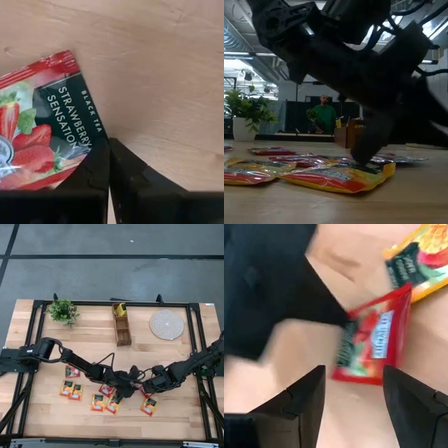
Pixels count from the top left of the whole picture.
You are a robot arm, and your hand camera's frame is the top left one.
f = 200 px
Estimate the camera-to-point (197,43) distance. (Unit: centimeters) 8.5
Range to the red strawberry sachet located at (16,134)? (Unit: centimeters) 9.5
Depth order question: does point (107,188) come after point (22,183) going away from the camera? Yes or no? no
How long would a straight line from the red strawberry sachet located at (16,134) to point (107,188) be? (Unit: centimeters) 5.8
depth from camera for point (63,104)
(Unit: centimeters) 9.4
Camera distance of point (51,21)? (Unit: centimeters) 8.4
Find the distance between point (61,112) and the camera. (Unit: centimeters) 9.5
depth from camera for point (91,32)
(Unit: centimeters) 8.5
